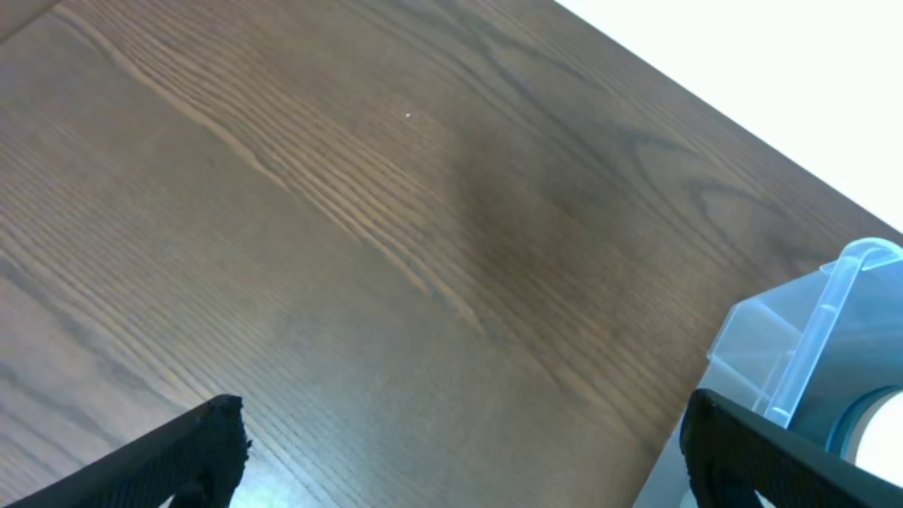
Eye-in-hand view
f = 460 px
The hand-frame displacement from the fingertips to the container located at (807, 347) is 0.227 m to the right, 0.109 m down and 0.165 m forward.
